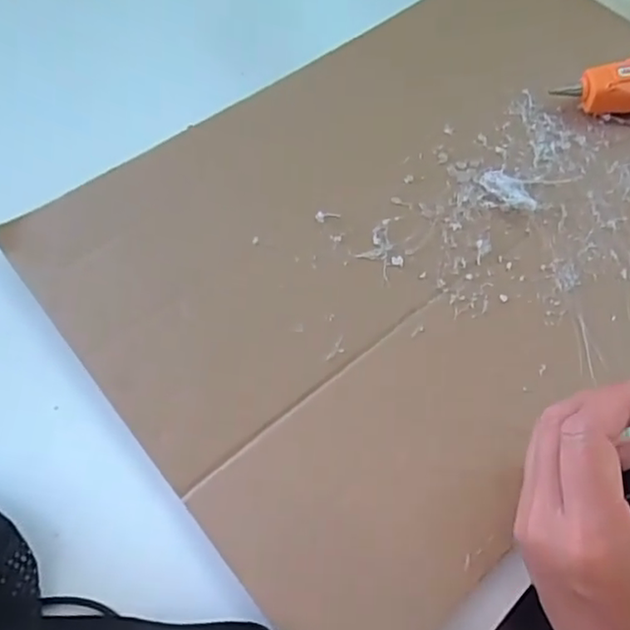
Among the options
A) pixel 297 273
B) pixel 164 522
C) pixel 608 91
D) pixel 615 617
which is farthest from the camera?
pixel 608 91

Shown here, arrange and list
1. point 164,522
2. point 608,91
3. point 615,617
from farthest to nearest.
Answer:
point 608,91
point 164,522
point 615,617

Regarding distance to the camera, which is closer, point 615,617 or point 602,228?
point 615,617

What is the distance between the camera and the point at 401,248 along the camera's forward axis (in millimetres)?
386

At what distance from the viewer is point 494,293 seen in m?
0.367

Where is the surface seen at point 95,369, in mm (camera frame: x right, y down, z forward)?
(-122, 31, 355)

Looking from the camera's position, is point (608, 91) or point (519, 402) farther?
point (608, 91)

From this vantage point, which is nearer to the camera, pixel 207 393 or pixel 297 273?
pixel 207 393

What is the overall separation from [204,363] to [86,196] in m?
0.150

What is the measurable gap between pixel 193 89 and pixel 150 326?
2.097 ft

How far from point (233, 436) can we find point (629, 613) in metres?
0.201

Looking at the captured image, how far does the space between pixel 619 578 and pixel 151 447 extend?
231mm

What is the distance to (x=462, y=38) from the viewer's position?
0.512m

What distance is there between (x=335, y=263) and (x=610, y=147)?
22.3 centimetres

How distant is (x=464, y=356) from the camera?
0.345m

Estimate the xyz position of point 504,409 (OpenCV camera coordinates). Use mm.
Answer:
(104, 52, 326)

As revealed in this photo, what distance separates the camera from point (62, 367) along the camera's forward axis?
36.3 cm

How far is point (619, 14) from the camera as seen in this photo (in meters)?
0.498

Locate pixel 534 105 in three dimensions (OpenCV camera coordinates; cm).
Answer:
(16.6, -15.7, 44.4)

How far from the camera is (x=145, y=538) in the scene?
0.311 m

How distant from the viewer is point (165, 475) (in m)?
0.325

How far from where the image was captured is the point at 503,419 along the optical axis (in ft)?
1.059

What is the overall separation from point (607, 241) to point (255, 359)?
9.36 inches
